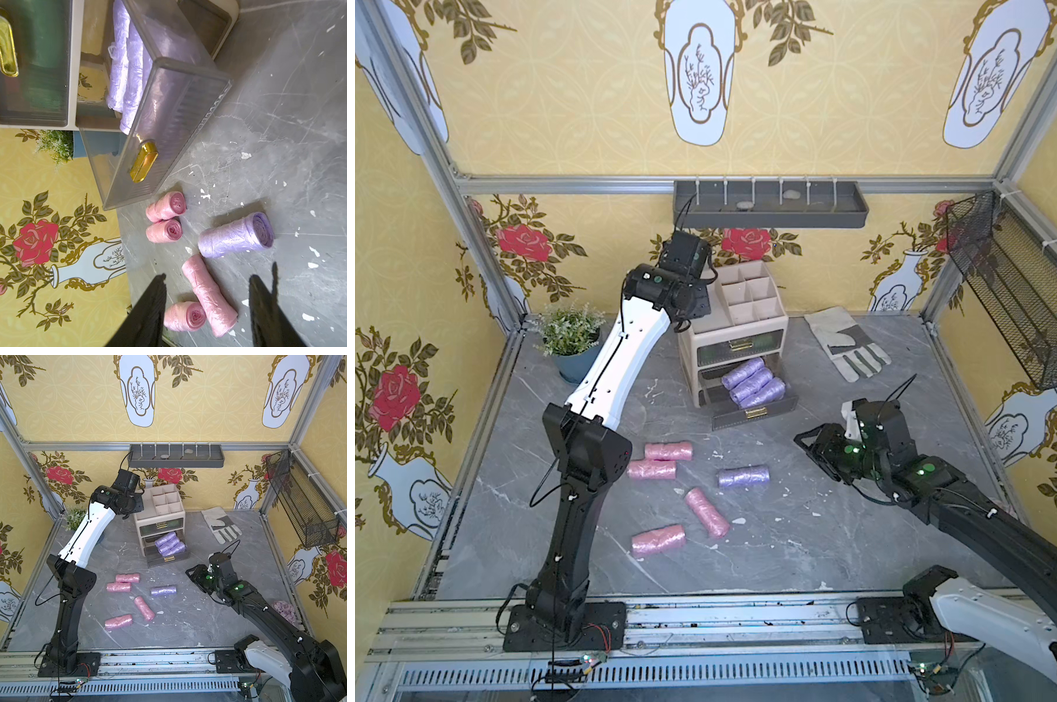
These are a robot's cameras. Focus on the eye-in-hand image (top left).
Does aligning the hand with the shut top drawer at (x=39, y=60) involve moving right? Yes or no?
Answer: No.
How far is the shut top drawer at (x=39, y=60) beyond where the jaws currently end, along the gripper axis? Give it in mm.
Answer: About 146 mm.
